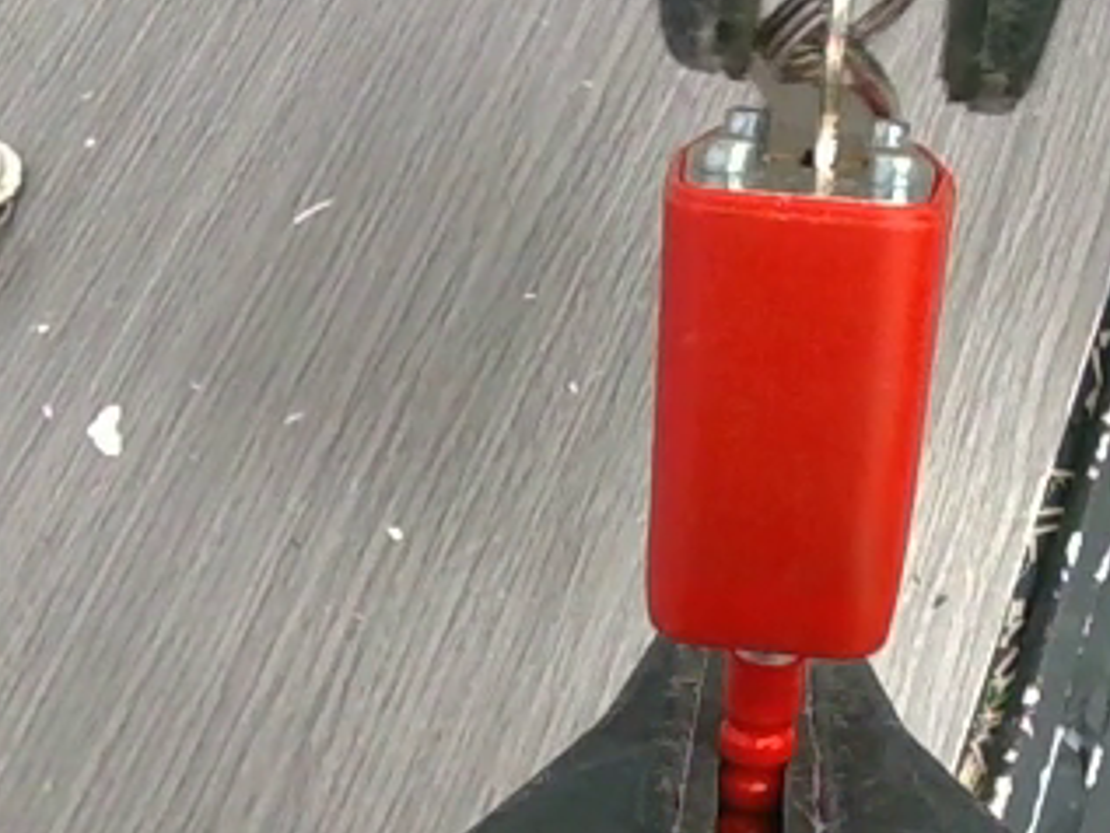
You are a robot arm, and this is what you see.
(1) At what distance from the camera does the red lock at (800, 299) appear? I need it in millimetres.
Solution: 82 millimetres
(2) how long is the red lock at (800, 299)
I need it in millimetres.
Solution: 30 millimetres
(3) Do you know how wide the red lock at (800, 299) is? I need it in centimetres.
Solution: 1.6 centimetres
